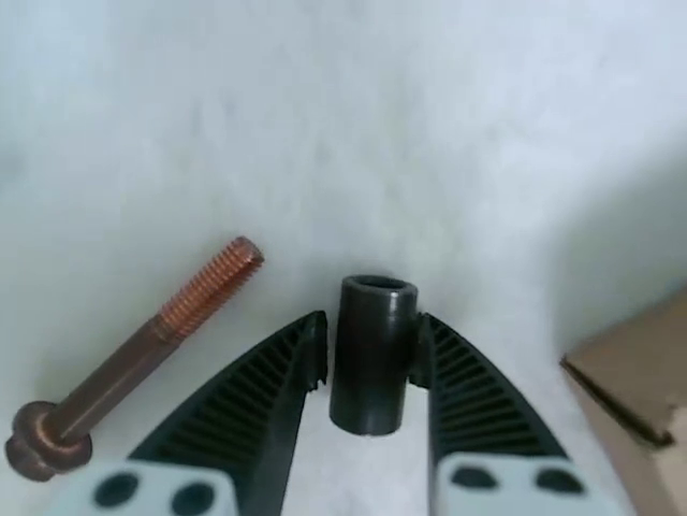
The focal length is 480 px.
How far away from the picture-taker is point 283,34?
0.13 meters

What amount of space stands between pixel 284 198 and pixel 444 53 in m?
0.06

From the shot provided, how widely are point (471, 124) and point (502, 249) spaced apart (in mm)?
35

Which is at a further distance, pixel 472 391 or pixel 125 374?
pixel 125 374

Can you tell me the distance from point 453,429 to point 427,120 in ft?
0.26

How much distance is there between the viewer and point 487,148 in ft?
0.43

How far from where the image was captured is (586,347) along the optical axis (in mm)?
137

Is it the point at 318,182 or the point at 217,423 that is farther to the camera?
the point at 318,182

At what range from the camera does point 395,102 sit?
0.13 m

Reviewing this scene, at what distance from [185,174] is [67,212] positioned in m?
0.03

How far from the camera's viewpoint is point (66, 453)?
13.9 cm

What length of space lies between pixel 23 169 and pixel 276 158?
0.07m

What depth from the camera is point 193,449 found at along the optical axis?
86mm

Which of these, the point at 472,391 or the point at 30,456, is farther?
the point at 30,456

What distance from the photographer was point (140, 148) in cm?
13.1

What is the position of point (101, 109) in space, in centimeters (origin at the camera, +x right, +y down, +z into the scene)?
(-6.7, -4.0, 12.9)

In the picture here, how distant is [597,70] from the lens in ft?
0.42

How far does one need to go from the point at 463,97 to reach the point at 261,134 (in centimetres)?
5.5

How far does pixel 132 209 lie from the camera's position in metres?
0.13

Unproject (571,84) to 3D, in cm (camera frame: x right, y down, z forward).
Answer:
(5.8, -4.6, 12.9)

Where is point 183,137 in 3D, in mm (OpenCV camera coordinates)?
(-46, -33, 131)
